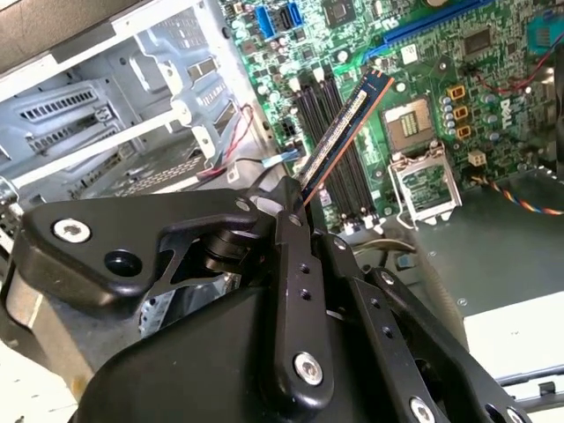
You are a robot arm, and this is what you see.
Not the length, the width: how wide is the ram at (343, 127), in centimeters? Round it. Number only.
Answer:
1
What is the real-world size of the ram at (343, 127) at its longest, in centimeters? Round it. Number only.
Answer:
5
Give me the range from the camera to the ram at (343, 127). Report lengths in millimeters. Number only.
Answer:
137
